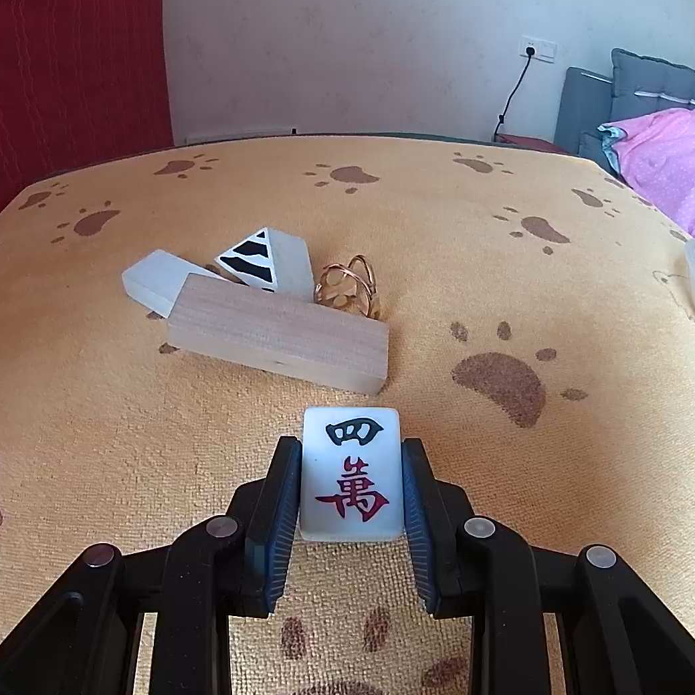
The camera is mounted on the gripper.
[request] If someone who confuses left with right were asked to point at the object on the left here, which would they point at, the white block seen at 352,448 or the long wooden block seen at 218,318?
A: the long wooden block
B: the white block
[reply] B
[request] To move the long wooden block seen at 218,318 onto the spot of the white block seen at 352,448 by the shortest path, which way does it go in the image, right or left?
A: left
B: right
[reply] B
